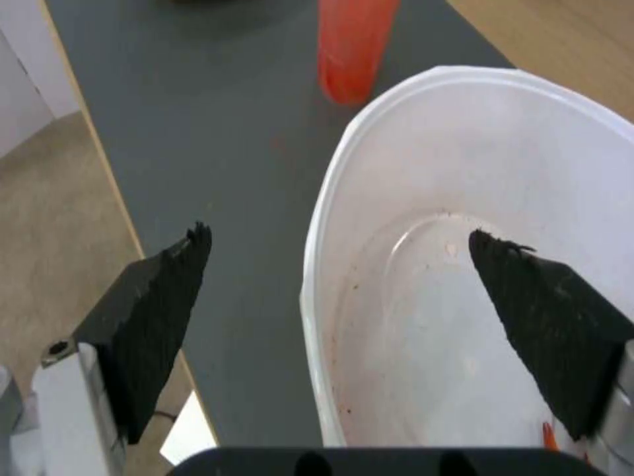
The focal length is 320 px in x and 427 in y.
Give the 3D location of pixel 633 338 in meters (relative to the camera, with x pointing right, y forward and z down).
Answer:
(0.072, 0.073, 0.017)

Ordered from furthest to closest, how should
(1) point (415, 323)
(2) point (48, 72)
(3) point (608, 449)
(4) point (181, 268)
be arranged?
(2) point (48, 72)
(1) point (415, 323)
(4) point (181, 268)
(3) point (608, 449)

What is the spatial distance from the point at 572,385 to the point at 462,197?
0.611ft

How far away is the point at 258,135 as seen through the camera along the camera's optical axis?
0.960 ft

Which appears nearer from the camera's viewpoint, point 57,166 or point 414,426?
point 414,426

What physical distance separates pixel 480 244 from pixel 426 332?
120 mm

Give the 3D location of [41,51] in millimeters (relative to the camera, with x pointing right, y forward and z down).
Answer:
(-931, 1079, -470)

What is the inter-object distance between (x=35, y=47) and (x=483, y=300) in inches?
56.62

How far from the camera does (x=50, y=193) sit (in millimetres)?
1100

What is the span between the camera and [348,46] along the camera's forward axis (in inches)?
10.47

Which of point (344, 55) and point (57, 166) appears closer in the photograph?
point (344, 55)

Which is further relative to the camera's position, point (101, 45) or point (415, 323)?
point (101, 45)

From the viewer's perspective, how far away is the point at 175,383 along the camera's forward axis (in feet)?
2.93

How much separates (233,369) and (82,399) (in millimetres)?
157

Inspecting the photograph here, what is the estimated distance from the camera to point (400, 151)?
0.713 feet

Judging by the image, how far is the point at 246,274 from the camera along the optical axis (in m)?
0.24

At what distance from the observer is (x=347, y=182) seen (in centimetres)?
19.0

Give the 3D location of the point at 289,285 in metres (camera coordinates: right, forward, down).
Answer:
(-0.020, 0.238, 0.027)

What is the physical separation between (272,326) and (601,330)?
18.4 centimetres

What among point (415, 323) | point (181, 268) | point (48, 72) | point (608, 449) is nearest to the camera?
point (608, 449)

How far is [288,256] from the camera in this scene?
24.8 centimetres

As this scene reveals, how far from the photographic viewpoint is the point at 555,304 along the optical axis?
0.284 ft

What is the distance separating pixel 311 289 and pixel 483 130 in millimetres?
155
